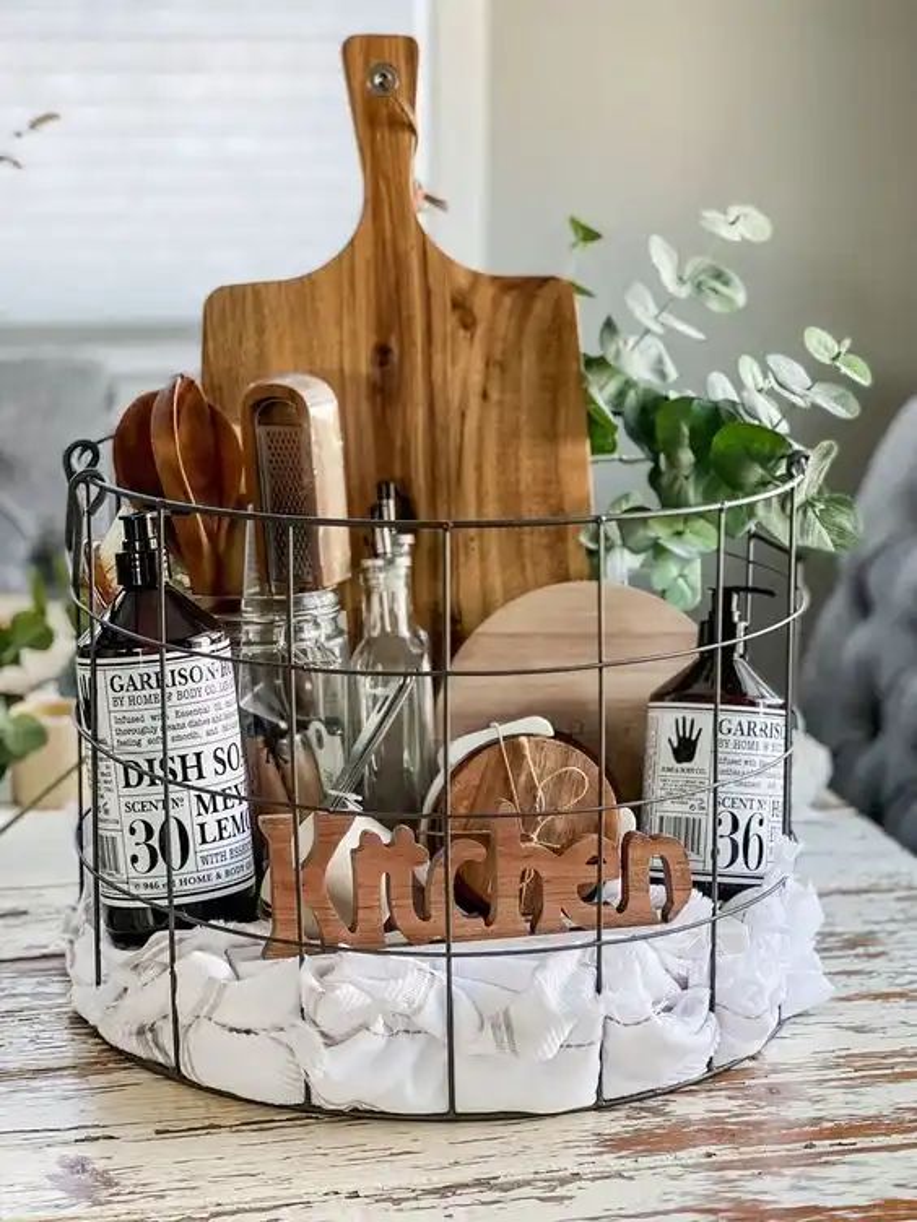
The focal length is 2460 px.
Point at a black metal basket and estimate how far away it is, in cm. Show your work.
Position in the image: (722, 559)
Endpoints: (78, 728), (787, 709)
Size in the image = sqrt((787 - 78)^2 + (728 - 709)^2) = 709 px
Physical size ≈ 39.2 cm
Depth = focal length * physical size / size in the image = 2460 * 39.2 / 709 = 136.0 cm
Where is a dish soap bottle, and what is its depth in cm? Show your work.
Position in the image: (145, 764)
Endpoints: (139, 514), (181, 923)
Size in the image = sqrt((181 - 139)^2 + (923 - 514)^2) = 411 px
Physical size ≈ 21.7 cm
Depth = focal length * physical size / size in the image = 2460 * 21.7 / 411 = 129.9 cm
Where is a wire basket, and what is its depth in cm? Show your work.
Position in the image: (443, 956)
Endpoints: (78, 832), (787, 819)
Size in the image = sqrt((787 - 78)^2 + (832 - 819)^2) = 709 px
Physical size ≈ 36.8 cm
Depth = focal length * physical size / size in the image = 2460 * 36.8 / 709 = 127.7 cm
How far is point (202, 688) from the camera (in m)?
1.289
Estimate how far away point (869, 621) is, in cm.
192.3
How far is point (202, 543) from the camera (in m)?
1.387
